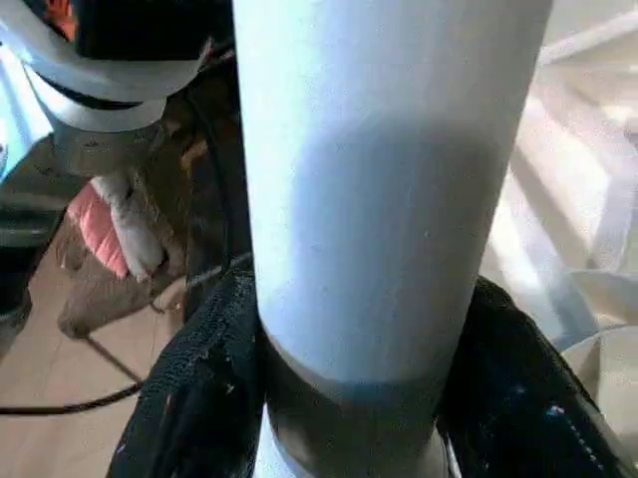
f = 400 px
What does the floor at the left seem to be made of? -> The floor seems to be made of beige tiles.
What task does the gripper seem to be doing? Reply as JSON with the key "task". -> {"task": "gripping a pale cylindrical object"}
Please report the distance between the lens and pixel 421,299. No need to be exact. Use a full sentence. -> Pixel 421,299 lies at roughly 6 cm from the camera.
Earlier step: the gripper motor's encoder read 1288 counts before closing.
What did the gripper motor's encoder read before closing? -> The encoder read 1288 counts before closing.
In this picture, how far from the camera is pixel 496,371? No need to be exact. Use a full sentence. -> From the look of it, pixel 496,371 is 7 cm from the camera.
What's the straight distance from pixel 327,427 over to the tube @ 378,198? No need to be exact. Use a full sentence. -> The distance of pixel 327,427 from the tube @ 378,198 is about 5 cm.
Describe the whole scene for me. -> A large, smooth, pale cylinder fills the middle of the view, with dark gripper fingers on both sides of its lower end. On the left are a tiled floor, a black cable and a brown piece of furniture with pink and white fabric on it. On the right is a white structure with raised ribs, lit brightly.
